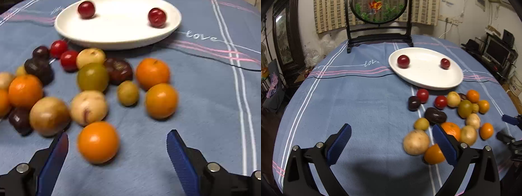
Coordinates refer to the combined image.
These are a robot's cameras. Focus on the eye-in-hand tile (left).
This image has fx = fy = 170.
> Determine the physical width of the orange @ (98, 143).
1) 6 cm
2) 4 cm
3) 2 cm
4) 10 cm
2
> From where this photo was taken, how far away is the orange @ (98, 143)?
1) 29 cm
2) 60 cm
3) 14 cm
3
